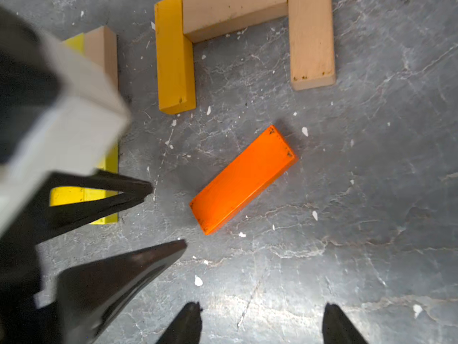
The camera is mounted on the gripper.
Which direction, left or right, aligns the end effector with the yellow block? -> left
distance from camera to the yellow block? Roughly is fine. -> approximately 21 centimetres
